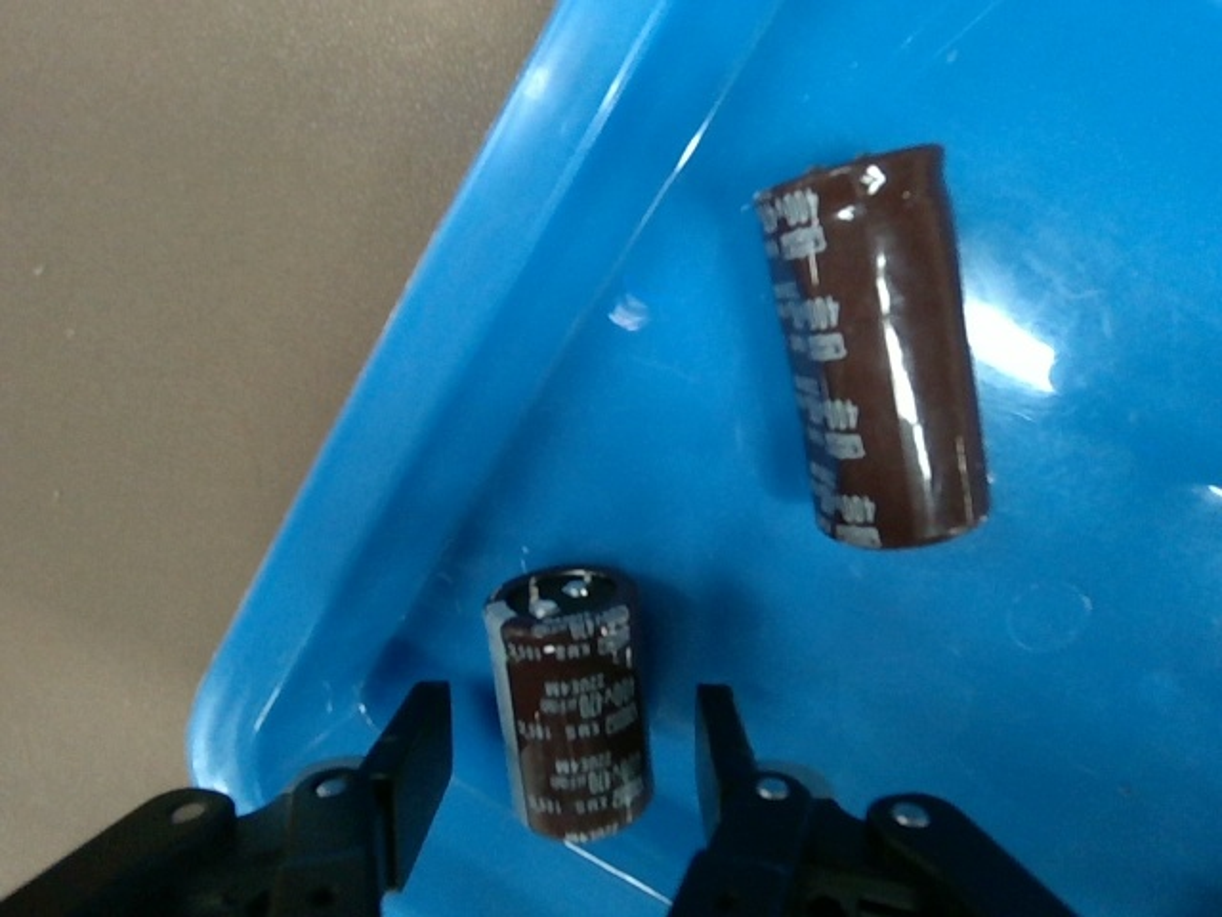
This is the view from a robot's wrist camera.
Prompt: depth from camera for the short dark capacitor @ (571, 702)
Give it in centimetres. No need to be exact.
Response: 13cm.

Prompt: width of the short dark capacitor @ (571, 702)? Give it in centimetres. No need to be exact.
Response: 3cm.

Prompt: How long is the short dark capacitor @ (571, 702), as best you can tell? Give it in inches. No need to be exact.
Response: 2in.

